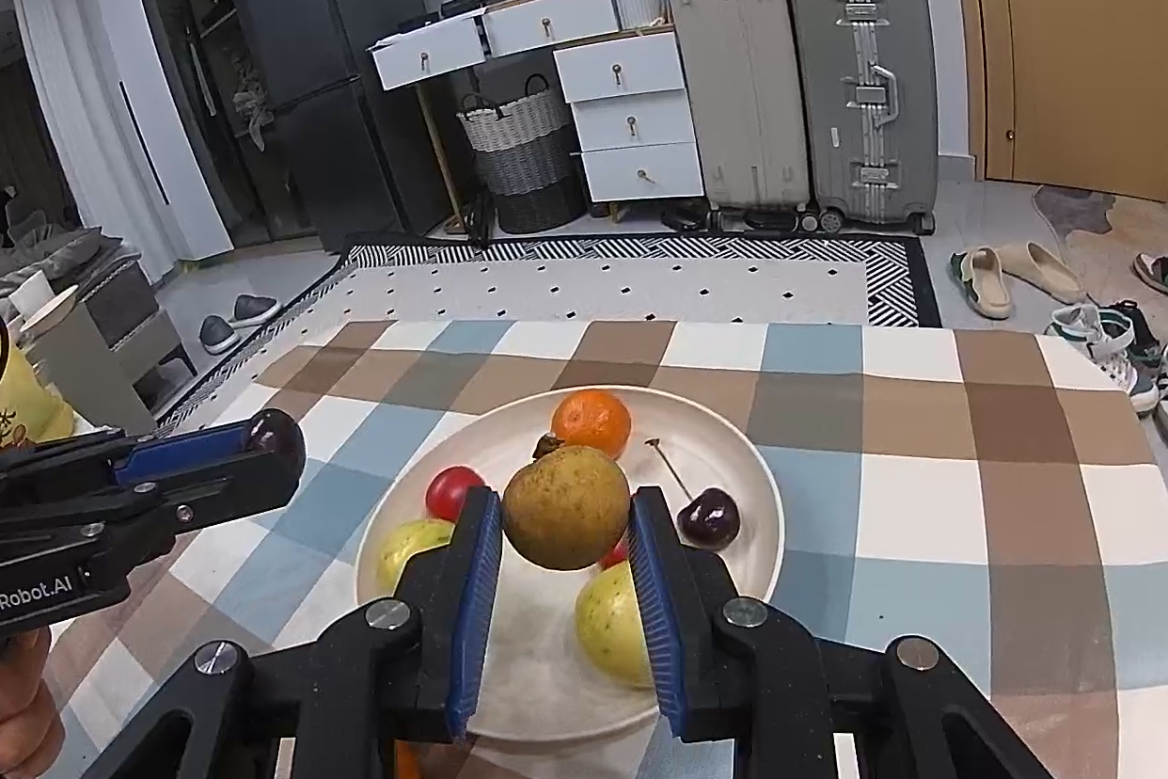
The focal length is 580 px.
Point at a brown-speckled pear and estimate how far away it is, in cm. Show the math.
Position in the image: (563, 502)
Opposite edges: (503, 508), (628, 508)
Size in the image = 628 − 503 = 125 px
Real size ≈ 2.6 cm
Depth = focal length × real size ÷ size in the image = 580 × 2.6 ÷ 125 = 12.1 cm
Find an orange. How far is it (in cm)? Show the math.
Position in the image: (590, 418)
Opposite edges: (556, 408), (630, 430)
Size in the image = √((630 − 556)² + (430 − 408)²) = 77 px
Real size ≈ 4.0 cm
Depth = focal length × real size ÷ size in the image = 580 × 4.0 ÷ 77 = 30.1 cm
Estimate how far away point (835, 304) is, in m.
1.137
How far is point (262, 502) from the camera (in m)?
0.159
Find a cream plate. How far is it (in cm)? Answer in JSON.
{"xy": [543, 689], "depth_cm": 20.9}
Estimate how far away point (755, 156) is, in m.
1.393
